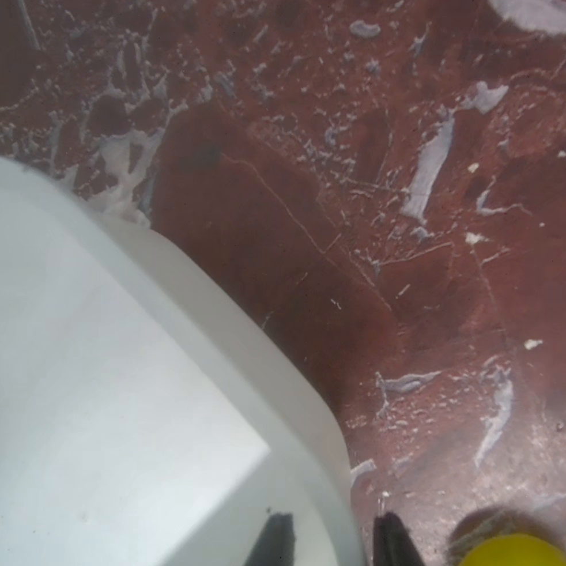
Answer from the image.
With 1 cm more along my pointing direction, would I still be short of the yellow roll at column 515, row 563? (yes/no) Yes.
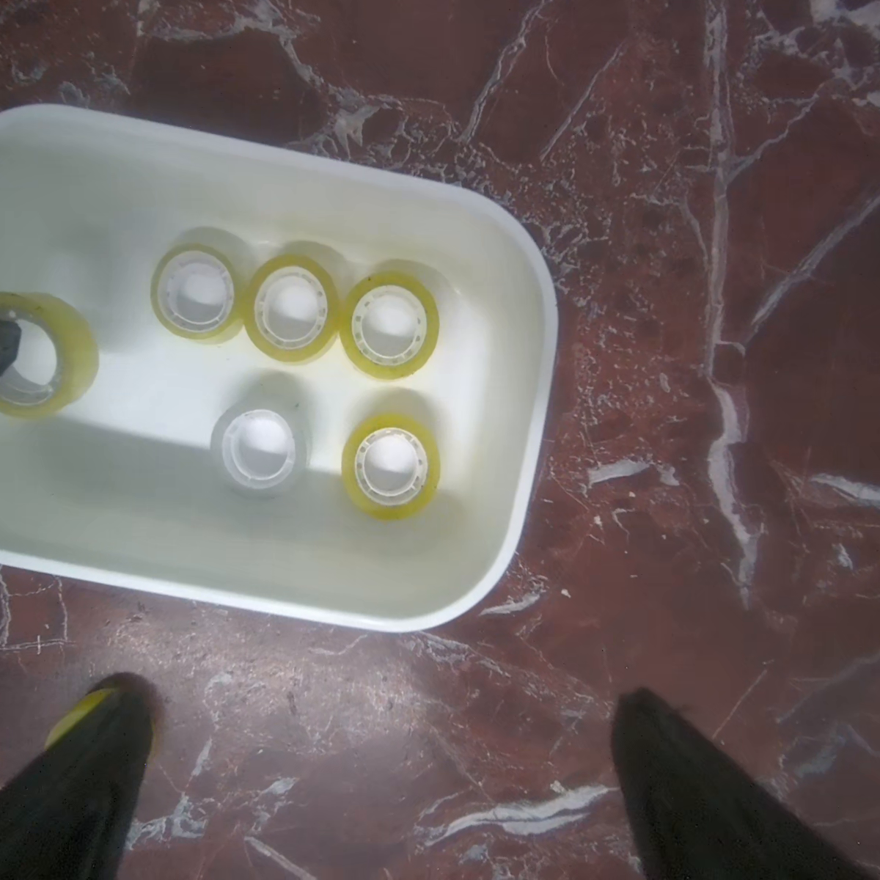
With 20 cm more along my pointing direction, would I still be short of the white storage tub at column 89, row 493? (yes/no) No.
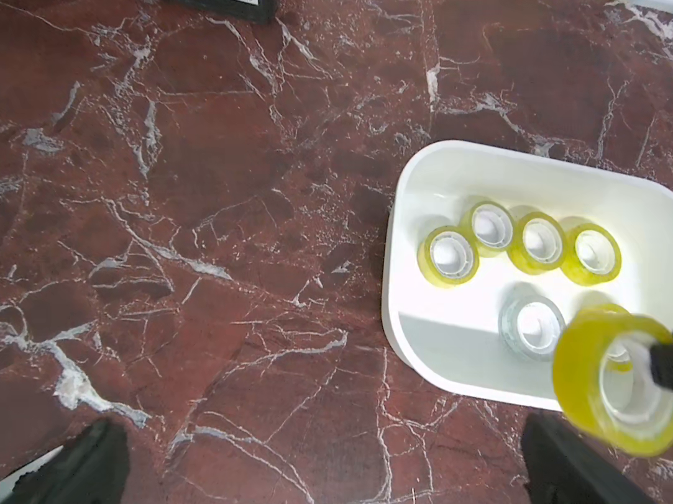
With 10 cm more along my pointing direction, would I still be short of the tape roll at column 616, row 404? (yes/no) No.
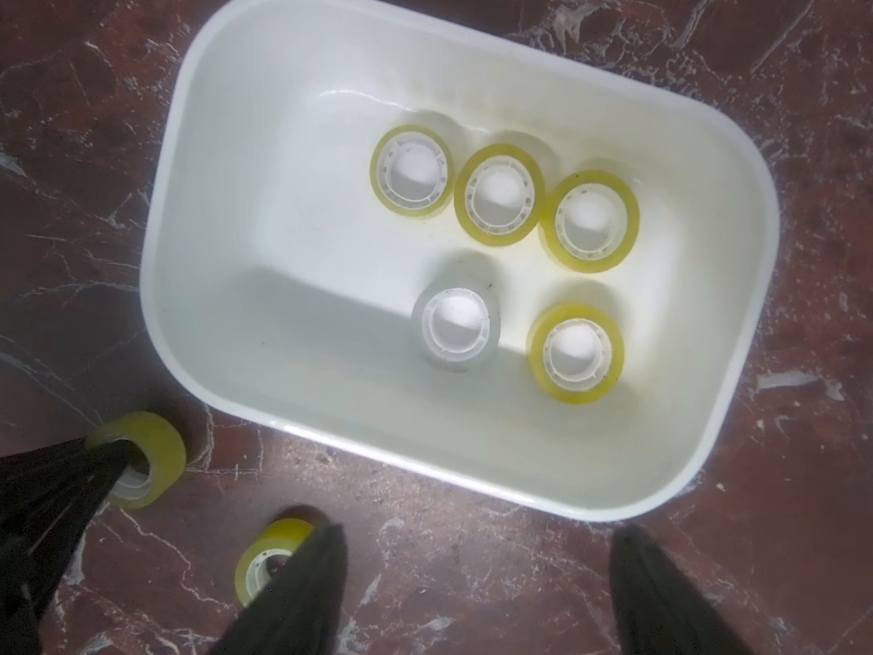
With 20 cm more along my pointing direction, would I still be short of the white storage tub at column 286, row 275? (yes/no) No.
